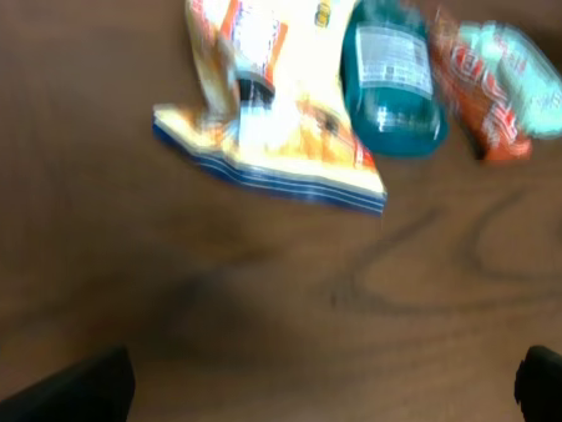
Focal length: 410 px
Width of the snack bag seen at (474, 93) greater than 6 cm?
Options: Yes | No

No

